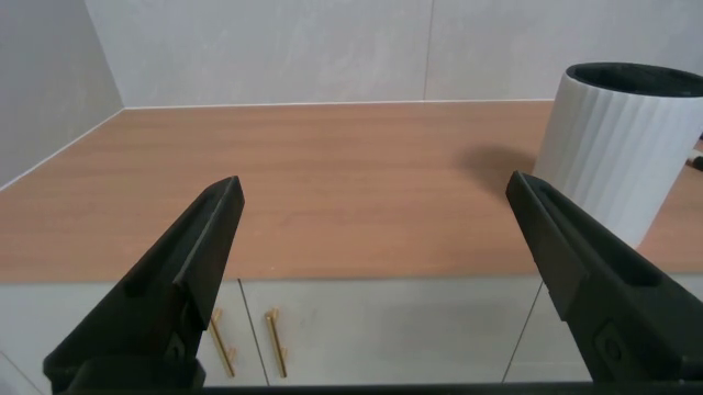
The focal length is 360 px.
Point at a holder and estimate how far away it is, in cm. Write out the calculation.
Location: (621, 143)
Opposite edges: (555, 101), (681, 169)
Size in the image = sqrt((681 - 555)**2 + (169 - 101)**2) = 143 px
True size ~ 15.2 cm
Depth = focal length * true size / size in the image = 360 * 15.2 / 143 = 38.3 cm
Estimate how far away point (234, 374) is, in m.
0.579
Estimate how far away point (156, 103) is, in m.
0.909
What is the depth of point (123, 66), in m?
0.854
